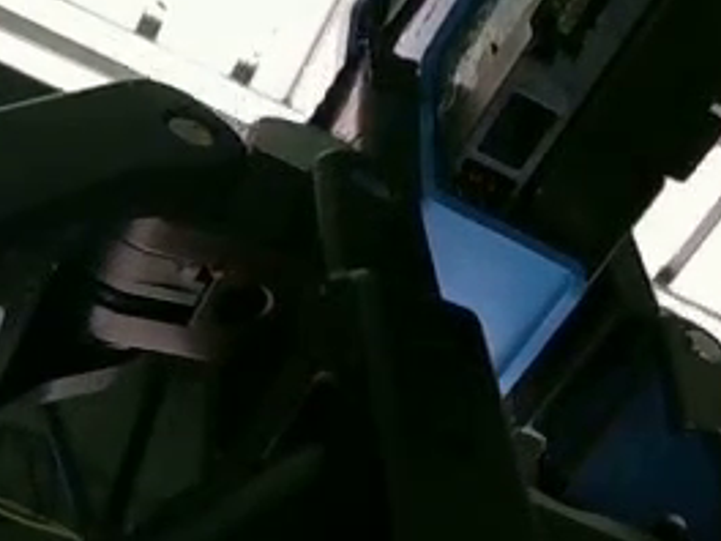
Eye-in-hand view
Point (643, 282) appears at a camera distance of 134 millimetres.
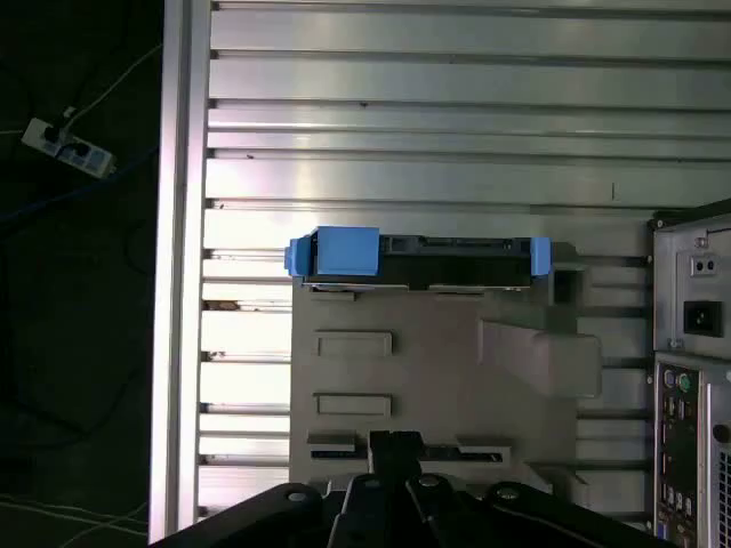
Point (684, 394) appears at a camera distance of 313 millimetres.
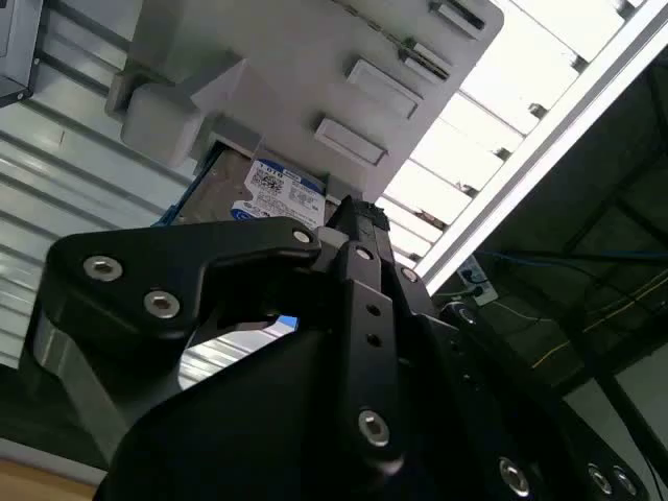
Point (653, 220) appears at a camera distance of 1250 millimetres.
